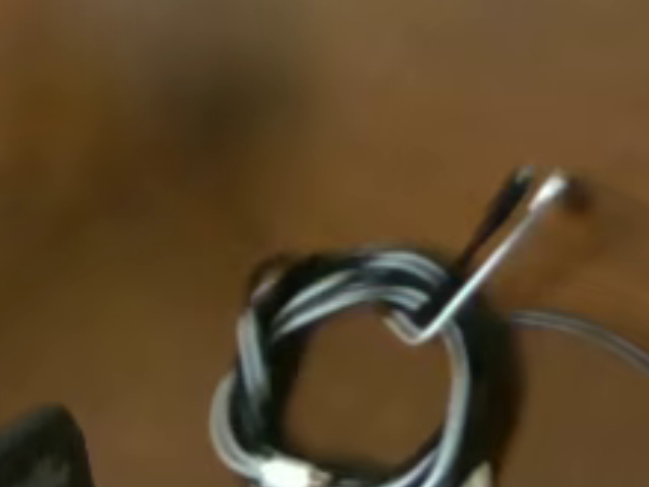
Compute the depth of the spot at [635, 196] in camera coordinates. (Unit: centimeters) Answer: I'd say 40.7 centimeters.
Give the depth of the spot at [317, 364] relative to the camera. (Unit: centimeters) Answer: Roughly 42.4 centimeters.
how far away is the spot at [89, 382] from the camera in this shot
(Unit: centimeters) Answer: Estimated at 46.8 centimeters.
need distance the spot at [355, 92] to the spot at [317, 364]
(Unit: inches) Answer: Around 6.4 inches.
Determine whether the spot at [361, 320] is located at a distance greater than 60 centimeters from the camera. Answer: No.
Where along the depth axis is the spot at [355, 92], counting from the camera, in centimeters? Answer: 51.8 centimeters from the camera.
